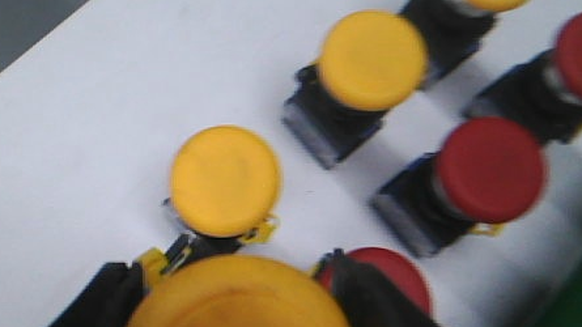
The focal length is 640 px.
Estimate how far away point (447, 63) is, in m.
0.283
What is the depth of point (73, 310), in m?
0.099
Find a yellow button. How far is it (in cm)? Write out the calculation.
Position in the image: (372, 62)
Edge pixels: (318, 60), (427, 60)
Size in the image = 427 - 318 = 109 px
True size ≈ 3.9 cm
Depth = focal length × true size / size in the image = 640 × 3.9 / 109 = 22.9 cm
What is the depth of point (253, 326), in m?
0.097
